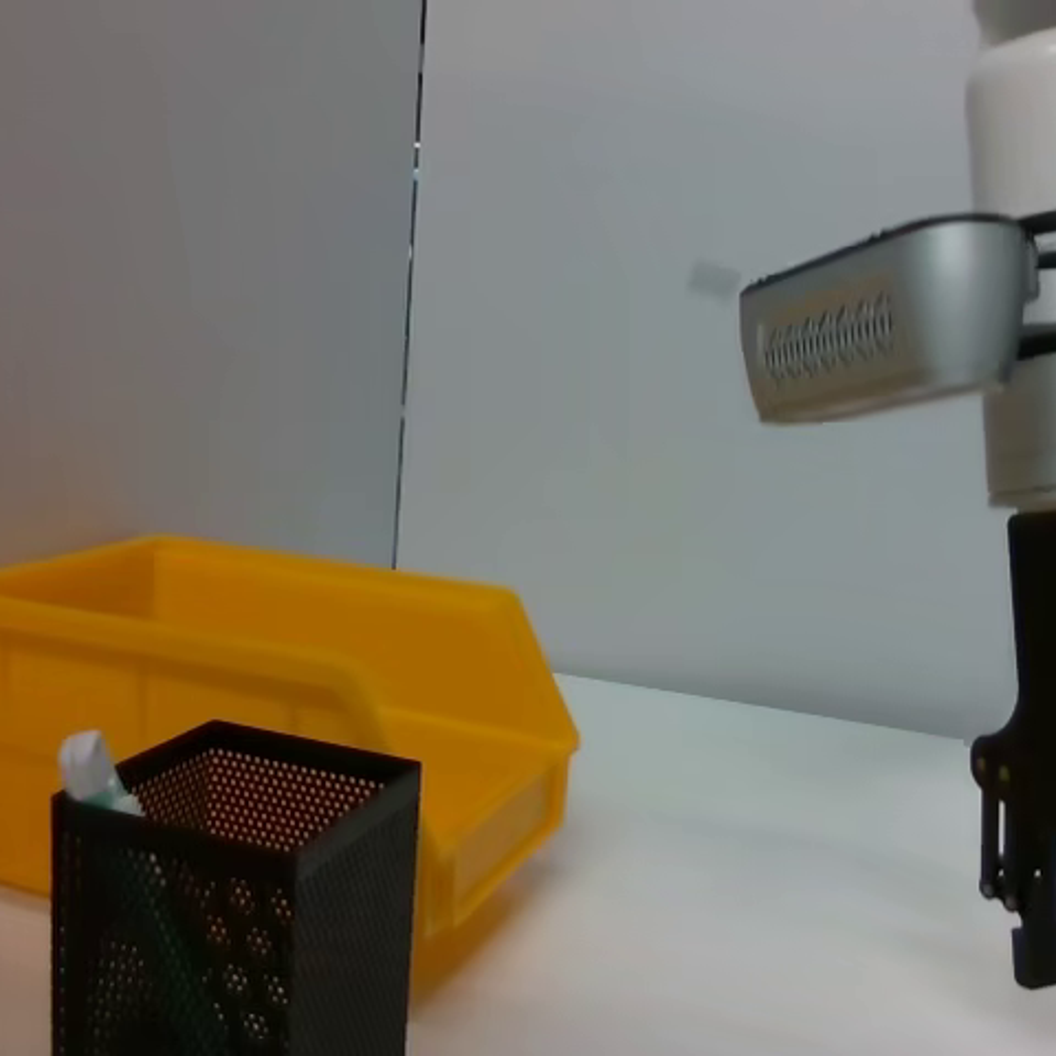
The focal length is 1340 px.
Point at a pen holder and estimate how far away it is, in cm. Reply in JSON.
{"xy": [236, 922], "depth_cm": 32.8}
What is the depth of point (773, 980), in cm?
49.9
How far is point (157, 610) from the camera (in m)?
0.620
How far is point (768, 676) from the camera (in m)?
0.857
